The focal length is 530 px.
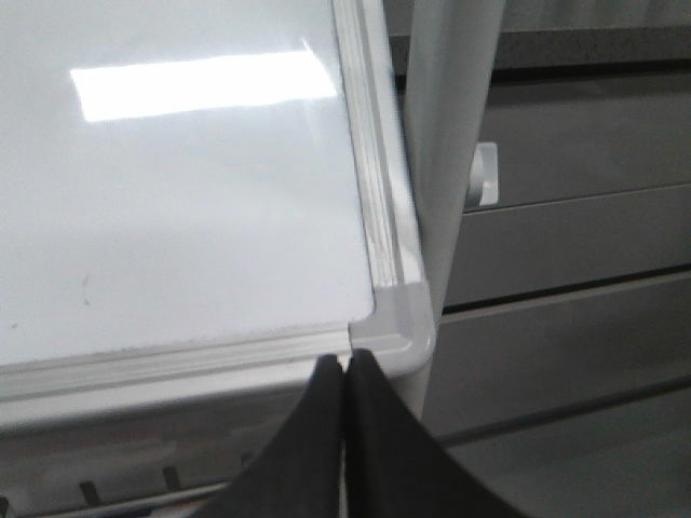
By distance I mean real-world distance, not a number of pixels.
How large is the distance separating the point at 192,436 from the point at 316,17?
0.183m

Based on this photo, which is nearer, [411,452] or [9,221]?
[411,452]

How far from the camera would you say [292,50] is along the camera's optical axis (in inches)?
8.37

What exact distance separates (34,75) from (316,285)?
124 mm

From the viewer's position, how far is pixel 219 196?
0.195 meters

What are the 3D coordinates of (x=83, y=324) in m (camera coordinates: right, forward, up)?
(-0.089, 0.178, -0.026)

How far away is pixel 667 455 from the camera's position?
3.505ft

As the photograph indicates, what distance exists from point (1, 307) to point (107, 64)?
0.092 metres

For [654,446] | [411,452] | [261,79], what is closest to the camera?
[411,452]

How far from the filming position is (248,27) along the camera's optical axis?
20.8 cm

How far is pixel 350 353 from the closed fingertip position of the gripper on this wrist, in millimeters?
75

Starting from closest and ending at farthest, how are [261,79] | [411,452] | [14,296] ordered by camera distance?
1. [411,452]
2. [14,296]
3. [261,79]

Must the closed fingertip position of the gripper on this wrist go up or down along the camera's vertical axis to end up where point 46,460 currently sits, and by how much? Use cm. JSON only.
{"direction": "down", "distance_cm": 6.3}

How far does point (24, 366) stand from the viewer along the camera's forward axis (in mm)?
172

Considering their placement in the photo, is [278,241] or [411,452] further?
[278,241]

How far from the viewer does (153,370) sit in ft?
0.588

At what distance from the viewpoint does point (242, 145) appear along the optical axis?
0.201 metres

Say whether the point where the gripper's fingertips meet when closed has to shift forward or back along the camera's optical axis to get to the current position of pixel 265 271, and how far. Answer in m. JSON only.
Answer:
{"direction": "forward", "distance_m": 0.077}

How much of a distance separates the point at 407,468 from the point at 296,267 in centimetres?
13.0

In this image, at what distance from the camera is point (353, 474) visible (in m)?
0.095

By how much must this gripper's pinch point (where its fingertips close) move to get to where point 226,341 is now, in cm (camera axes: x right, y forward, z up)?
(-4.4, 6.9, -0.1)

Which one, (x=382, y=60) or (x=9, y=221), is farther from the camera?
(x=382, y=60)

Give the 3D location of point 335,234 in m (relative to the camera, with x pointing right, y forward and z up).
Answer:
(-0.006, 0.202, 0.005)

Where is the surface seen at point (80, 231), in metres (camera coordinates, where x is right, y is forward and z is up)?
(-0.092, 0.182, 0.006)

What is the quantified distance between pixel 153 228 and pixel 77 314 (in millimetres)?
38

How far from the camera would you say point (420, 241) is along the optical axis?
0.216m

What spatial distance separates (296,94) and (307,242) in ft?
0.197
